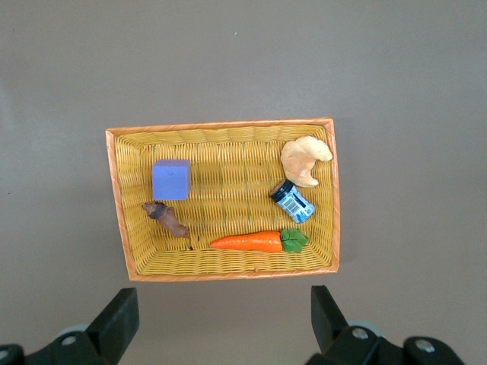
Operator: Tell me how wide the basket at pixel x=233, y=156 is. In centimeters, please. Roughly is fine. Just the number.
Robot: 39
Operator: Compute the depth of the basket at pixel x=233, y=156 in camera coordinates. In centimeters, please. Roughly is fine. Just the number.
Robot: 57
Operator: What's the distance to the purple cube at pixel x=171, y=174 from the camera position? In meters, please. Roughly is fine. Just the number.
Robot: 0.51
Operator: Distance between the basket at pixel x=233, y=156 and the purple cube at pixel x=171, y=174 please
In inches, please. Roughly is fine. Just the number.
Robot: 5
